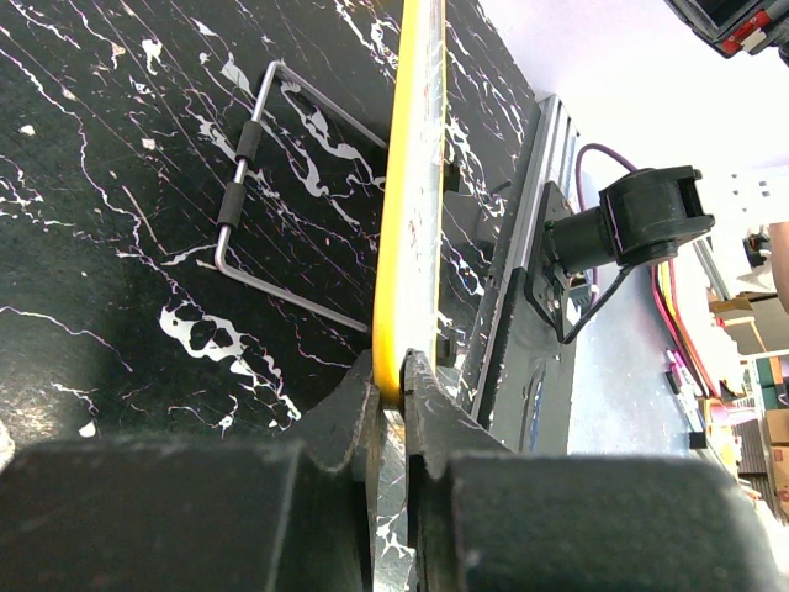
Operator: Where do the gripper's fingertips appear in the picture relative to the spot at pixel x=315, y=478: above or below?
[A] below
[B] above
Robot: [B]
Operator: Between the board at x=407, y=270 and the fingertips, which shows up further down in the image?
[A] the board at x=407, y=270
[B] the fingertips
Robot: [B]
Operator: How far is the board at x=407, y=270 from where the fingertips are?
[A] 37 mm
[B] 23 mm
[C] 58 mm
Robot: [A]
